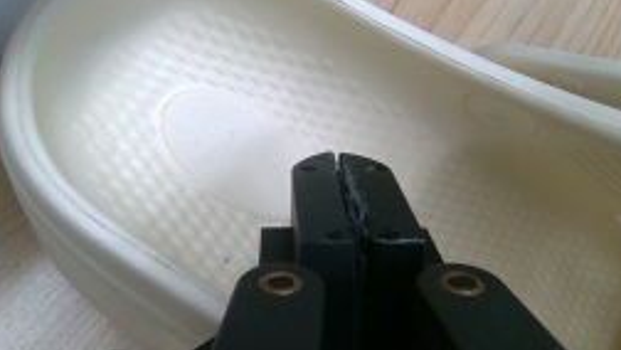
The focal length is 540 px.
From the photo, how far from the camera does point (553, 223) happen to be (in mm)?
163

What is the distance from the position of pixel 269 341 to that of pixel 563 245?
0.421ft

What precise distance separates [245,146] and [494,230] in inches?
3.10

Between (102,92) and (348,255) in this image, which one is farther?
(102,92)

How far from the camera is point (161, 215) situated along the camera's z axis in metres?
0.13

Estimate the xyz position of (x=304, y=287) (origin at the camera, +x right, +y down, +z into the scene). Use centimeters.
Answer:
(-0.1, 1.6, 7.5)

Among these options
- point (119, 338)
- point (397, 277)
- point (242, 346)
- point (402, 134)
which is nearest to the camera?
point (242, 346)

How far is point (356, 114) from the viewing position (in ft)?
0.50

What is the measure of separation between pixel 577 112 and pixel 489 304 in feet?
0.28

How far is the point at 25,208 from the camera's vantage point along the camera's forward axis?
103 mm

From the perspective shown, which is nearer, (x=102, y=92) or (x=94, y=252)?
(x=94, y=252)

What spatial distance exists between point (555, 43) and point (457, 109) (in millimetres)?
81

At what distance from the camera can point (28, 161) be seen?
9.8cm

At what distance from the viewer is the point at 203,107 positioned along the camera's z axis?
5.65 inches

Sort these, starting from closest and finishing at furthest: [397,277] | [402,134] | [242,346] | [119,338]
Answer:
[242,346] → [397,277] → [119,338] → [402,134]

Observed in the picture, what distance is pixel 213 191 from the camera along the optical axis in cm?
13.7

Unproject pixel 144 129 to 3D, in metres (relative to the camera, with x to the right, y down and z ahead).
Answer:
(-0.042, -0.011, 0.134)

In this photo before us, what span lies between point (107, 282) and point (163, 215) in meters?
0.03

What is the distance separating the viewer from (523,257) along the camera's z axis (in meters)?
0.16

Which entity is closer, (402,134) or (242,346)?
(242,346)

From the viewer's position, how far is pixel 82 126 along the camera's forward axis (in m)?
0.12

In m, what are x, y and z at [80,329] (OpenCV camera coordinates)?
(-0.057, 0.038, 0.127)

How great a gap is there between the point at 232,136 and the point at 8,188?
5.9cm
